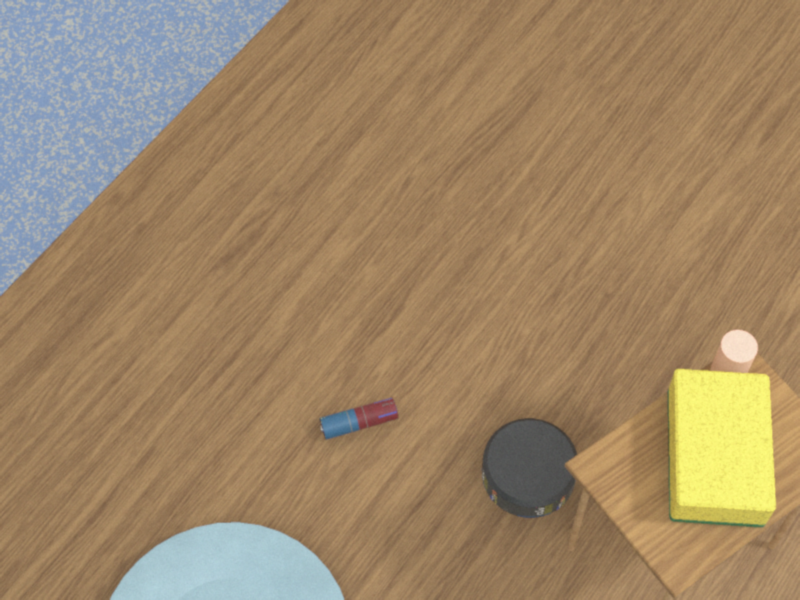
**Question:** distance from the cylinder at column 735, row 352 to the battery at column 359, row 418?
**Answer:** 0.37 m

**Question:** is the point at column 426, row 505 behind the sponge at column 720, row 448 depth-wise
Write 1 for yes and 0 for no.
**Answer:** 1

**Question:** Is the can at column 528, row 467 set back farther from the camera than the cylinder at column 735, row 352? Write 1 for yes and 0 for no.
**Answer:** 1

**Question:** From the viewpoint of this shot, is the point at column 308, row 549 under 2.6 m away? Write 1 for yes and 0 for no.
**Answer:** 1

